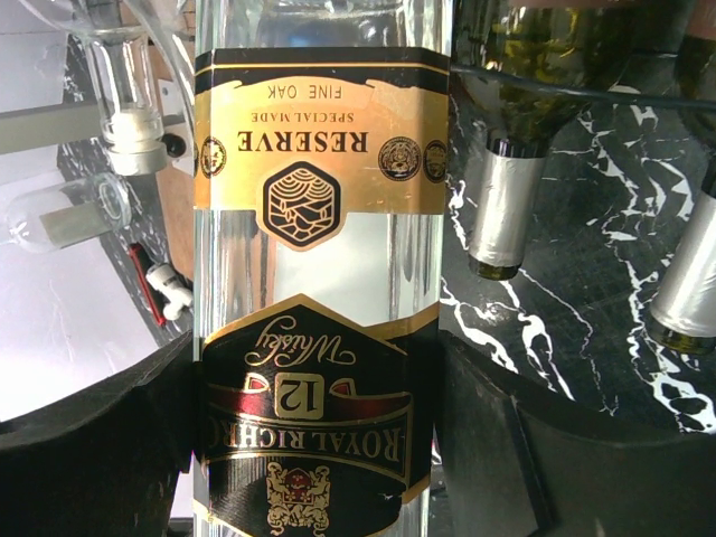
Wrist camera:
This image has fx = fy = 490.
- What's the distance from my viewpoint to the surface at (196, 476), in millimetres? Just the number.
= 122
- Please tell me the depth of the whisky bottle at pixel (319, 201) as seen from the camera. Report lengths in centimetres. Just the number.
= 10.9
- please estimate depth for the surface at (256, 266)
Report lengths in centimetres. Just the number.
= 11.1
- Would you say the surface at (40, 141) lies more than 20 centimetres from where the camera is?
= Yep
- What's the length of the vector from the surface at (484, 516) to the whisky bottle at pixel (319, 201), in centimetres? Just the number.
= 7.2
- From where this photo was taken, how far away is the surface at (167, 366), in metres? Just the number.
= 0.103
